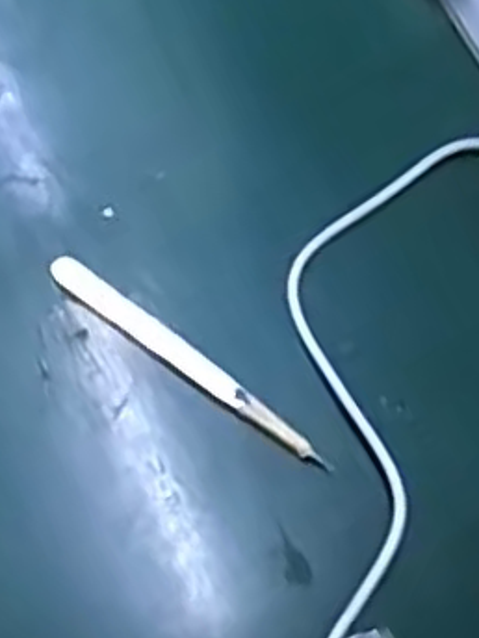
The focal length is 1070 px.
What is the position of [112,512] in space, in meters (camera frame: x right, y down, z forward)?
(-0.044, 0.068, 0.367)

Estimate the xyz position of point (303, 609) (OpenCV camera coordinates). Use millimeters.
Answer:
(22, 97, 353)

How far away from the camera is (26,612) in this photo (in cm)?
35.0

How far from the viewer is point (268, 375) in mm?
390

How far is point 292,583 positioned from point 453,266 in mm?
140

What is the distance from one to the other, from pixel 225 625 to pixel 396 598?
58 millimetres

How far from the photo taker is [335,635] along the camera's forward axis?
0.347 metres

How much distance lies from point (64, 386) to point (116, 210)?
76 millimetres

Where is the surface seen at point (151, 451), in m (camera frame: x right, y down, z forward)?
(-0.031, 0.047, 0.378)

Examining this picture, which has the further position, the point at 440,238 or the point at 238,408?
the point at 440,238

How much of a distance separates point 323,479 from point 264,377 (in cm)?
4.3

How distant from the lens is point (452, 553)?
0.366 metres

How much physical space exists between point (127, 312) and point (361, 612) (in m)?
0.137

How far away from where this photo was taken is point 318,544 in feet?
1.197

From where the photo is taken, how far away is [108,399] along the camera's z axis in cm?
38.5

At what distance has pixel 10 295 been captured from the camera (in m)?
0.399

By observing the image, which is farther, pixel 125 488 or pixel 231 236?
pixel 231 236

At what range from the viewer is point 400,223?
16.79 inches

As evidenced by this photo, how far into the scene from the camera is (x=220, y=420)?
0.384 metres

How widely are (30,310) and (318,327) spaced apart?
0.107m

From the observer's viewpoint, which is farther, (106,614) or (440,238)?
(440,238)
